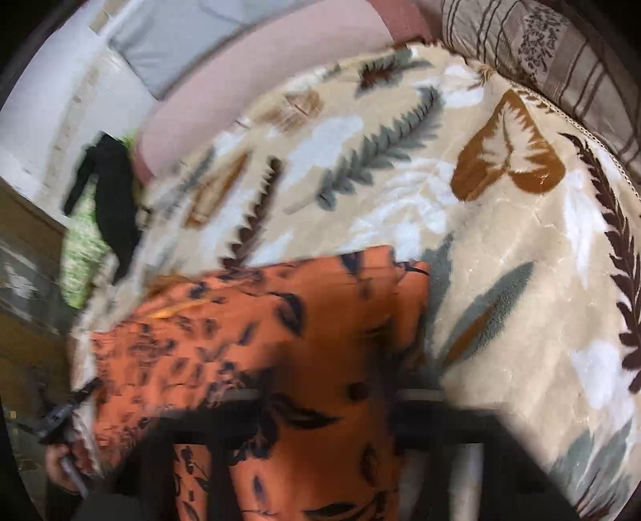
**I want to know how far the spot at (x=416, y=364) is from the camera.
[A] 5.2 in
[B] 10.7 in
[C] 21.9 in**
A

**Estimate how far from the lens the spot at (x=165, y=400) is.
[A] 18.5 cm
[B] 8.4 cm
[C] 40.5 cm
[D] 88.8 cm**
A

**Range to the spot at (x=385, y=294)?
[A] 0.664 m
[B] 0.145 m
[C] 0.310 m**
B

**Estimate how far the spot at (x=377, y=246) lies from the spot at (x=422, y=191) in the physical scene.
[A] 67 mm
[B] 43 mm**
A

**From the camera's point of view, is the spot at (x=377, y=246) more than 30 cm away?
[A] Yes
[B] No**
B

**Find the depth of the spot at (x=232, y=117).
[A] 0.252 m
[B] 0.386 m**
B

